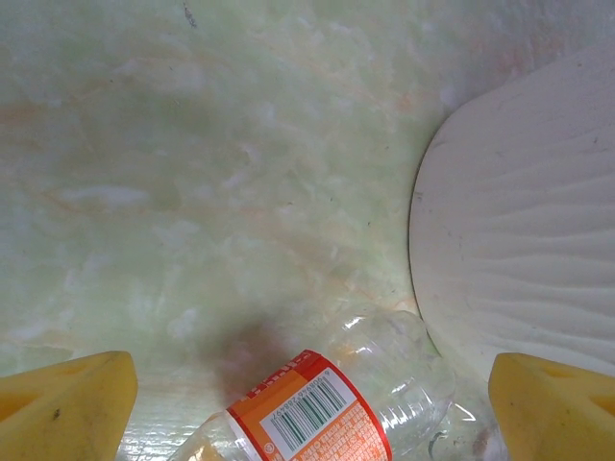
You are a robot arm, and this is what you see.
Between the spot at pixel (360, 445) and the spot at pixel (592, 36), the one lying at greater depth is the spot at pixel (592, 36).
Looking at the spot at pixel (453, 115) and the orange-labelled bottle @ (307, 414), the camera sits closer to the orange-labelled bottle @ (307, 414).
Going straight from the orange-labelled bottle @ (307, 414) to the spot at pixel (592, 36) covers 43.9 cm.
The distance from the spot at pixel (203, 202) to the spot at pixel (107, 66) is 6.6 cm.
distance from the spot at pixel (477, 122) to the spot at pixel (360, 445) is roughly 17.4 cm
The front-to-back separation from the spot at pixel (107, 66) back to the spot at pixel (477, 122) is 5.9 cm.
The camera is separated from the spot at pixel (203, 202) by 16.8 cm.
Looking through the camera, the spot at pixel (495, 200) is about 17.9 cm away.
